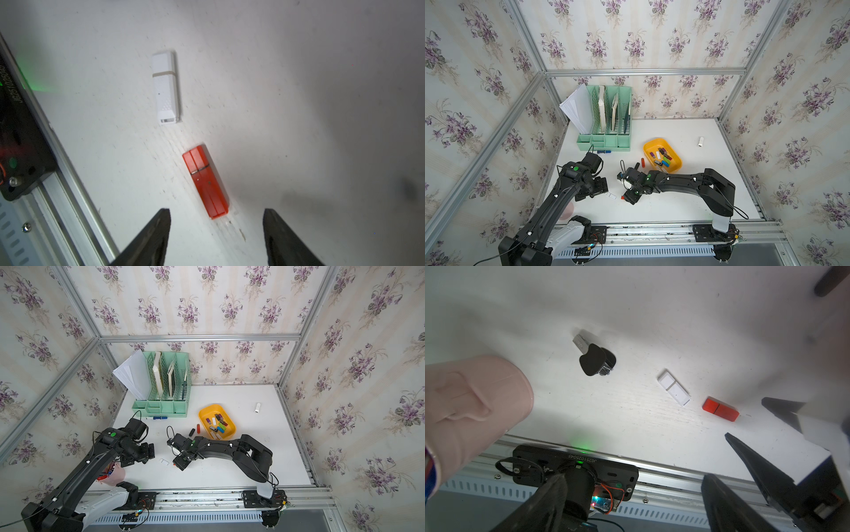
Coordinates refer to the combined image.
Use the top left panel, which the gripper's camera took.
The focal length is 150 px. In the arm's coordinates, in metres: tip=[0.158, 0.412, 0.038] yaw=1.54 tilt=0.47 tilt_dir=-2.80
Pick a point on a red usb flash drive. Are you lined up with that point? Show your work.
Red usb flash drive: pixel (205, 181)
Spot straight below the gripper: (218, 200)
Offset right in the picture ≈ -0.010 m
Offset up in the picture ≈ 0.014 m
Picture right, in the arm's axes = (cos(yaw), sin(yaw)) = (cos(1.54), sin(1.54)) = (0.031, 1.000)
Picture up, in the arm's axes = (-sin(yaw), cos(yaw)) = (-1.000, 0.031)
Move = offset right * picture right + offset up * picture up = -0.010 * (0.031, 1.000) + 0.014 * (-1.000, 0.031) = (-0.014, -0.010) m
Goal = tip + move = (0.158, 0.412) + (-0.014, -0.010) = (0.144, 0.402) m
Distance to move = sqrt((-0.014)^2 + (-0.010)^2) = 0.017 m
Lined up (within 0.02 m)? 0.017 < 0.02, so yes
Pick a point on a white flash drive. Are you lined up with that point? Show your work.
White flash drive: pixel (166, 87)
Spot straight below the gripper: (218, 200)
Offset right in the picture ≈ -0.042 m
Offset up in the picture ≈ 0.083 m
Picture right, in the arm's axes = (cos(yaw), sin(yaw)) = (cos(1.54), sin(1.54)) = (0.031, 1.000)
Picture up, in the arm's axes = (-sin(yaw), cos(yaw)) = (-1.000, 0.031)
Move = offset right * picture right + offset up * picture up = -0.042 * (0.031, 1.000) + 0.083 * (-1.000, 0.031) = (-0.084, -0.039) m
Goal = tip + move = (0.158, 0.412) + (-0.084, -0.039) = (0.074, 0.373) m
Distance to move = sqrt((-0.084)^2 + (-0.039)^2) = 0.093 m
Lined up (within 0.02 m)? 0.093 >= 0.02, so no
